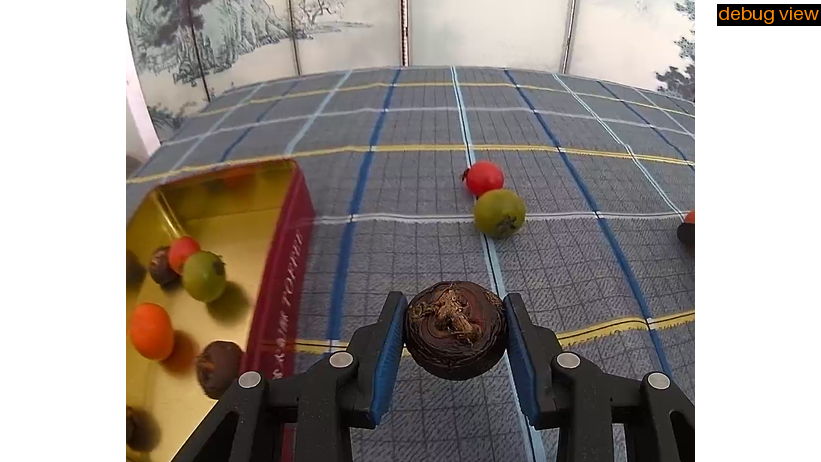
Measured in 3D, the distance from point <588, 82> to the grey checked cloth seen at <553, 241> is 49.4 centimeters.
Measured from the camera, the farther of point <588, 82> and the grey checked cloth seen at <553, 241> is point <588, 82>.
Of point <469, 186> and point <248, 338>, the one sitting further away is point <469, 186>.
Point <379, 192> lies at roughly 27.4 centimeters from the camera.
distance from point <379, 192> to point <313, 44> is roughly 97.5 centimeters
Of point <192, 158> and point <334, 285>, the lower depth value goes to point <334, 285>.
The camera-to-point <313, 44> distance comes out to 93.9 centimeters.
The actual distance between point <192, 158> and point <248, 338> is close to 37.4 centimeters.
